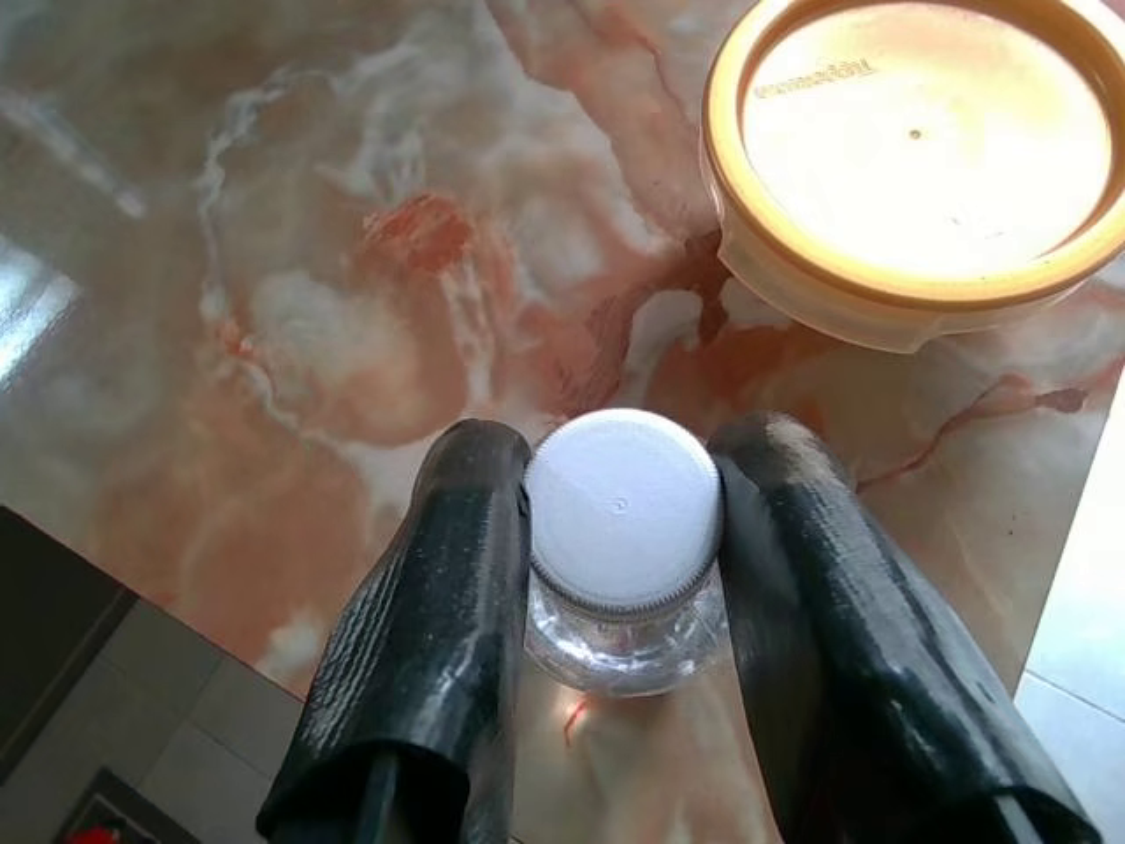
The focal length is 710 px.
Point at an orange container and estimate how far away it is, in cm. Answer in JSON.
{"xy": [916, 159], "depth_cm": 21.0}
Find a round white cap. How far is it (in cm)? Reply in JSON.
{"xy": [623, 484], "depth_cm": 9.4}
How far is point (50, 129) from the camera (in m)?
0.32
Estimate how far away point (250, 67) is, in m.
0.32
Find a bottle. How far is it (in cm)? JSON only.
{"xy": [626, 614], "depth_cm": 9.1}
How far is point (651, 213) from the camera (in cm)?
27.2
